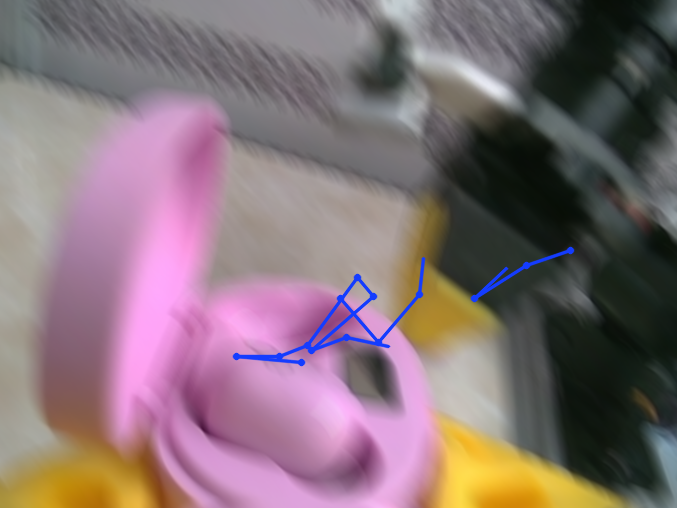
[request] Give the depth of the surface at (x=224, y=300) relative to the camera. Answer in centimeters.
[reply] Looks like 9.9cm.
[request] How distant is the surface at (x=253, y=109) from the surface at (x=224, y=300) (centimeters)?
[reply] Around 69.5cm, point to point.
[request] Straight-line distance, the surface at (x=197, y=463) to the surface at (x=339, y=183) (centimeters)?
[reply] It comes to 63.2cm.
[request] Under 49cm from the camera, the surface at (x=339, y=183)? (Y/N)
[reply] N
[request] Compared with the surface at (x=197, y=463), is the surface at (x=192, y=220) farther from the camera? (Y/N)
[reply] Y
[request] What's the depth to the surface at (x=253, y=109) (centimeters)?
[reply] Somewhere near 75.7cm.
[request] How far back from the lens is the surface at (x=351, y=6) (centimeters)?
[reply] It's about 66.6cm away.
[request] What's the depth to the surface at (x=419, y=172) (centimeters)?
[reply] Estimated at 76.2cm.
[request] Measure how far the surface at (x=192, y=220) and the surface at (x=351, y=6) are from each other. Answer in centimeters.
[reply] 63.7cm or so.
